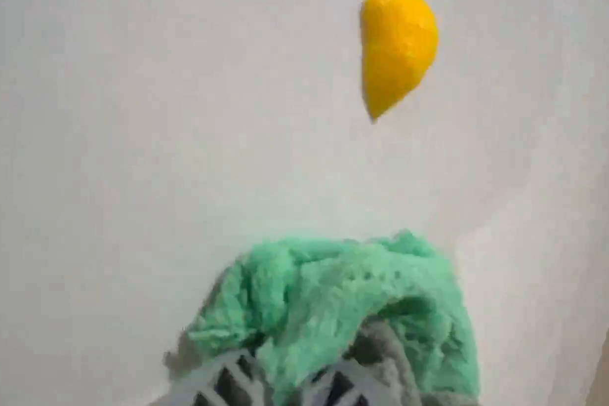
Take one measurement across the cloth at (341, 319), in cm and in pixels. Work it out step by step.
Actual size ≈ 6.7 cm
Edge pixels: (204, 300), (474, 338)
Apparent size = √((474 − 204)² + (338 − 300)²) = 273 px
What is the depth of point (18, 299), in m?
0.080
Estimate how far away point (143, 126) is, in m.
0.092
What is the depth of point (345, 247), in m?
0.118
